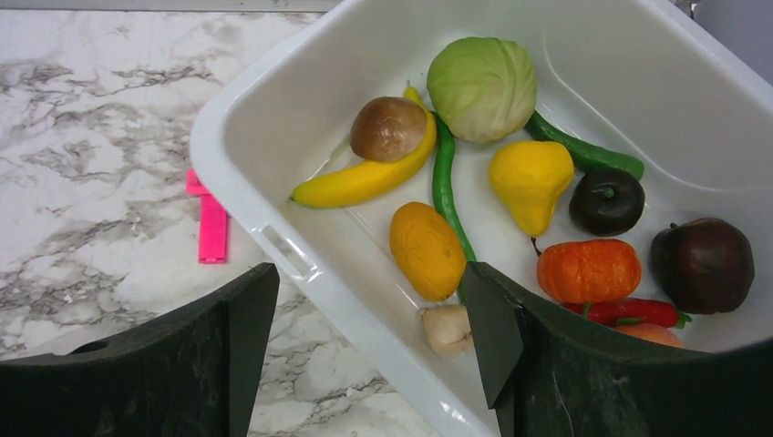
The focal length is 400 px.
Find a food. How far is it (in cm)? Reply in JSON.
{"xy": [701, 261], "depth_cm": 32.9}
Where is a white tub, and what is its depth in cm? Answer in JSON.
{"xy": [648, 90], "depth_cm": 32.2}
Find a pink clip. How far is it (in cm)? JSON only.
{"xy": [213, 223], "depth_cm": 37.9}
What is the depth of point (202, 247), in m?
0.38
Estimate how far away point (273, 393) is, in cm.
36.1
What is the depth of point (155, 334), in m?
0.08
